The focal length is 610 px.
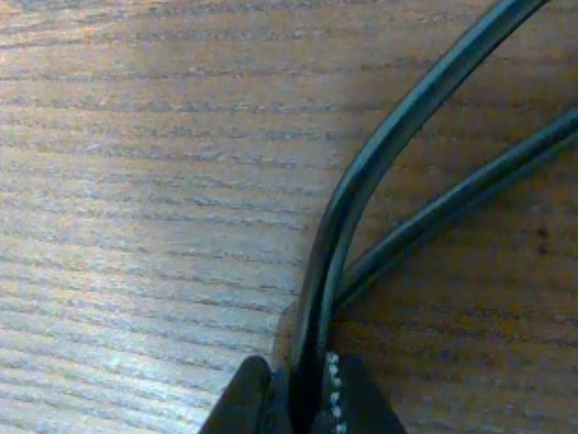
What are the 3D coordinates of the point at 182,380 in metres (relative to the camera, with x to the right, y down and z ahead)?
(-0.019, 0.028, 0.109)

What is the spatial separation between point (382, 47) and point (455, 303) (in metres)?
0.040

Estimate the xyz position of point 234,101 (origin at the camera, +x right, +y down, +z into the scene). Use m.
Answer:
(-0.009, -0.019, 0.098)

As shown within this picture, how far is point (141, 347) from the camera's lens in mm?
111

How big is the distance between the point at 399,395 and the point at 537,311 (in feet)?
0.082

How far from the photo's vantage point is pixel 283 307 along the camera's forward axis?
100mm

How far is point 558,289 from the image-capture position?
3.38 inches

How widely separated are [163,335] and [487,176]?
0.201ft

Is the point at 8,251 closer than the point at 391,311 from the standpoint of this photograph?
No

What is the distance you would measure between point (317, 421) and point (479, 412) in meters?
0.025

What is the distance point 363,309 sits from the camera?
0.096 m

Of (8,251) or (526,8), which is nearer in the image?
(526,8)

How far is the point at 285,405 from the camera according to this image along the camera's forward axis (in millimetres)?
94

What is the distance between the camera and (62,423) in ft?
0.390

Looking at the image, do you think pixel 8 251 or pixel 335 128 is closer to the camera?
pixel 335 128

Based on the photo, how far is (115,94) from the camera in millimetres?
105

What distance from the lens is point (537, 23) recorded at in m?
0.082

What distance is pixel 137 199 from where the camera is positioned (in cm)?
10.7

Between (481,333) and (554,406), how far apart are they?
1.4 cm

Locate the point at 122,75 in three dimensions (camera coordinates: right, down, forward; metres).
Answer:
(-0.029, -0.024, 0.104)

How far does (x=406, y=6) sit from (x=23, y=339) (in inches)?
3.66
